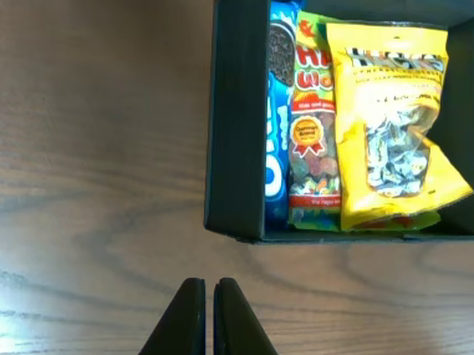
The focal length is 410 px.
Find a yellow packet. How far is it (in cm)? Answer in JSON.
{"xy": [401, 179], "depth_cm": 30.7}
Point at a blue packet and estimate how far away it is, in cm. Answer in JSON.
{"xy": [285, 10], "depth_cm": 29.2}
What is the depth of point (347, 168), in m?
0.307
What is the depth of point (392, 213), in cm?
30.7
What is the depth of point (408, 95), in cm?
31.2
